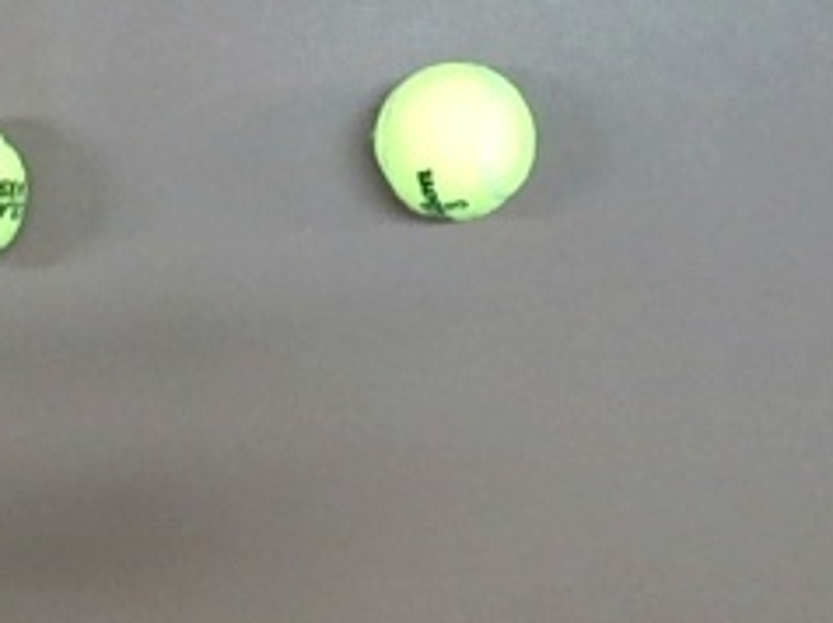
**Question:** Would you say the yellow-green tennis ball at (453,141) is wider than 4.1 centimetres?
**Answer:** yep

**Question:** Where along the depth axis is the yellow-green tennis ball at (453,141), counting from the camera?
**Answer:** Depth: 56.2 centimetres.

